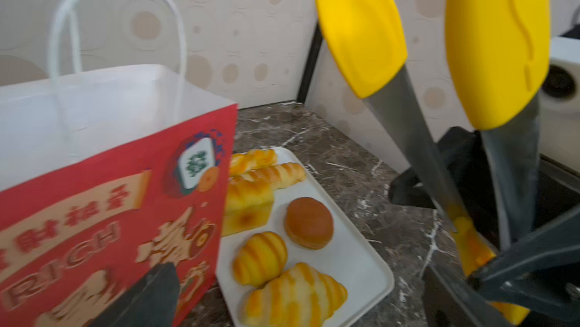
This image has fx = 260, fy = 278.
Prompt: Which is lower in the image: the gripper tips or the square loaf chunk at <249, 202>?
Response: the gripper tips

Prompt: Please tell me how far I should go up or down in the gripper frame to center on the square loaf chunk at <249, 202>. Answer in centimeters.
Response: down: 20.3 cm

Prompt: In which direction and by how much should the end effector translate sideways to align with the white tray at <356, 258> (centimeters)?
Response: right: 10.4 cm

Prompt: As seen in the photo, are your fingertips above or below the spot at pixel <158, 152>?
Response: below

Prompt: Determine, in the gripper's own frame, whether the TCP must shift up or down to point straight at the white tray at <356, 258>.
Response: down

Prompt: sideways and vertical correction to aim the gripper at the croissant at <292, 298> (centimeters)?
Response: left: 0.9 cm, down: 25.2 cm

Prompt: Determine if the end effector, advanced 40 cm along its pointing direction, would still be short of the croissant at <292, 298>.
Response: no

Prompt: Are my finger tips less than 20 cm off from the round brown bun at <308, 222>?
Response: no

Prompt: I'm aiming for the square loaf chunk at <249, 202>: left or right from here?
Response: left

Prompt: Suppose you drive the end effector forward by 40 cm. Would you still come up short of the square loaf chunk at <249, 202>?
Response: no

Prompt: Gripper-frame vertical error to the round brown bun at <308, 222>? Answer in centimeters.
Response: down: 25.2 cm

